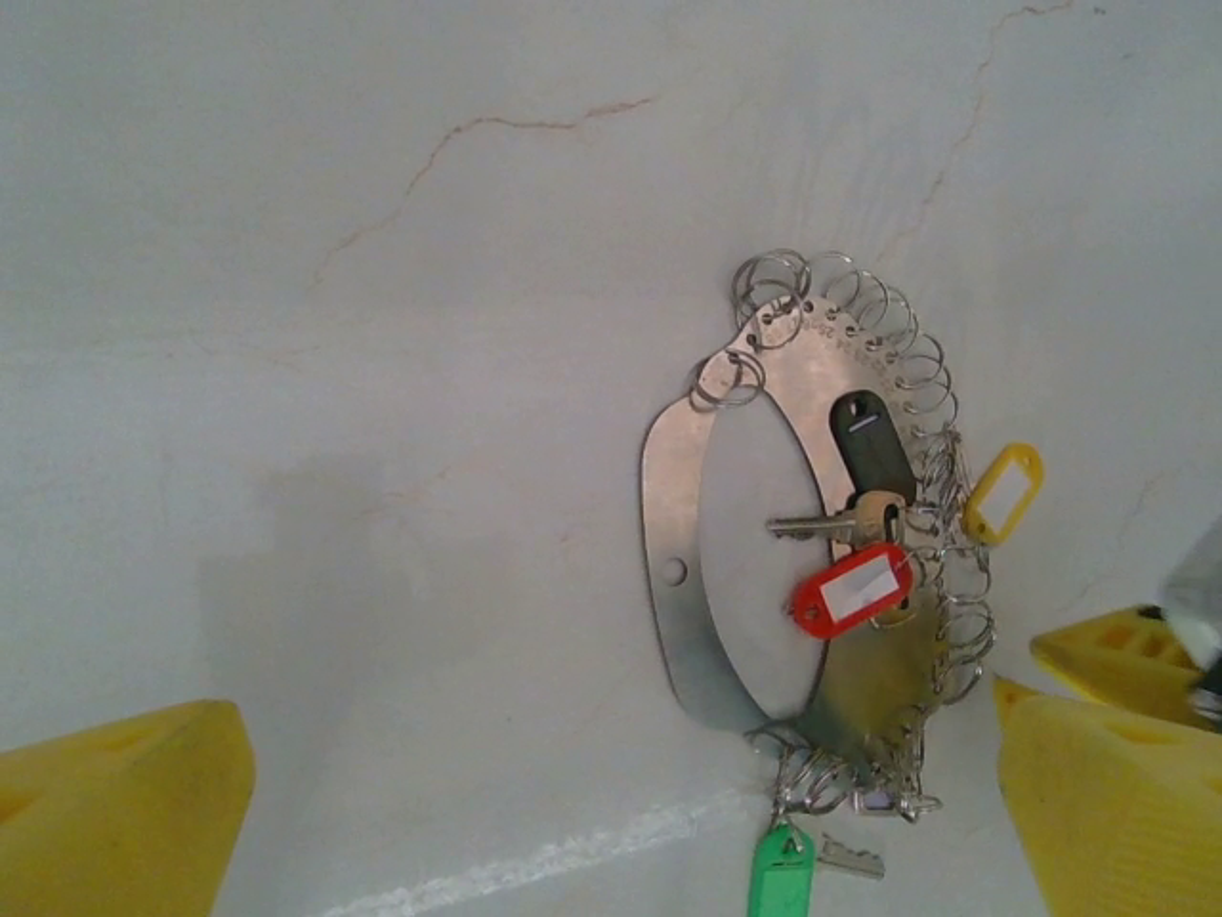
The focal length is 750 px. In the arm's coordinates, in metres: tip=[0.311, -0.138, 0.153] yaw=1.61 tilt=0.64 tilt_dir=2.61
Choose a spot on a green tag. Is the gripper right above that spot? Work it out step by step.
Green tag: pixel (779, 874)
Where the gripper would land: (450, 614)
Gap right in the picture: about 0.109 m
Gap up in the picture: about -0.093 m
Picture right, in the arm's axes = (cos(yaw), sin(yaw)) = (cos(1.61), sin(1.61)) = (-0.039, 0.999)
Picture up, in the arm's axes = (-sin(yaw), cos(yaw)) = (-0.999, -0.039)
Move = gap right * picture right + gap up * picture up = 0.109 * (-0.039, 0.999) + (-0.093) * (-0.999, -0.039) = (0.089, 0.113) m
Goal = tip + move = (0.311, -0.138) + (0.089, 0.113) = (0.400, -0.025) m
Length of the move = sqrt(0.089^2 + 0.113^2) = 0.144 m
Lined up (within 0.02 m)? 0.144 >= 0.02, so no
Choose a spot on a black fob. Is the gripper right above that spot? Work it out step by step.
Black fob: pixel (869, 446)
Where the gripper would land: (450, 614)
Gap right in the picture: about 0.147 m
Gap up in the picture: about 0.052 m
Picture right, in the arm's axes = (cos(yaw), sin(yaw)) = (cos(1.61), sin(1.61)) = (-0.039, 0.999)
Picture up, in the arm's axes = (-sin(yaw), cos(yaw)) = (-0.999, -0.039)
Move = gap right * picture right + gap up * picture up = 0.147 * (-0.039, 0.999) + 0.052 * (-0.999, -0.039) = (-0.058, 0.145) m
Goal = tip + move = (0.311, -0.138) + (-0.058, 0.145) = (0.253, 0.007) m
Length of the move = sqrt((-0.058)^2 + 0.145^2) = 0.156 m
Lined up (within 0.02 m)? 0.156 >= 0.02, so no
